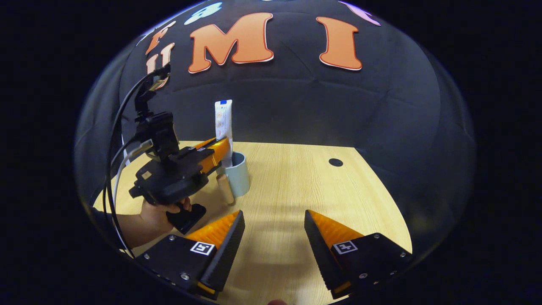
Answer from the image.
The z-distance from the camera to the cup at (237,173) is 11.0 inches.
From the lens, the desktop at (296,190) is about 12.8 inches away.
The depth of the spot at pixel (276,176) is 15.0 inches.
